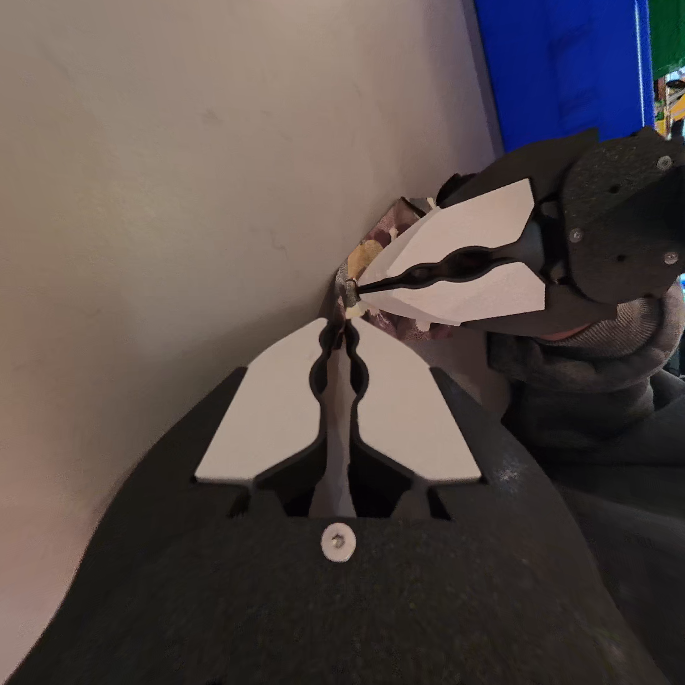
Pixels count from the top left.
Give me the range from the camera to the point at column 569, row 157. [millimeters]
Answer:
Close to 131 mm.
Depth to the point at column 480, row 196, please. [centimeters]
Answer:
Depth: 14 cm.
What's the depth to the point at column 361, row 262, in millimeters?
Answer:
Somewhere near 168 mm.
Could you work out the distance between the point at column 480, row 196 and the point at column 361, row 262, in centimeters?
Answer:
I get 7 cm.
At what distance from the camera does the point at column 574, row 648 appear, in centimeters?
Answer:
Roughly 4 cm from the viewpoint.
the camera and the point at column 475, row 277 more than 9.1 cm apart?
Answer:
yes
